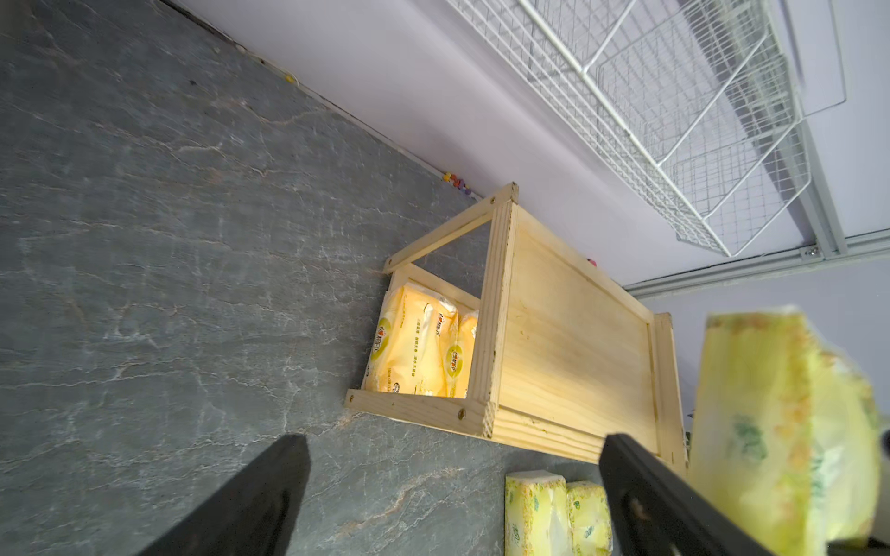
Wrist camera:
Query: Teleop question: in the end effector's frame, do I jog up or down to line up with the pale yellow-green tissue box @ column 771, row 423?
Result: Down.
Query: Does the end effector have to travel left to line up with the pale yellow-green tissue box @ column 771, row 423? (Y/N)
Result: N
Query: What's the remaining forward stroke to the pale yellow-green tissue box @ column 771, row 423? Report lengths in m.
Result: Approximately 0.033 metres.
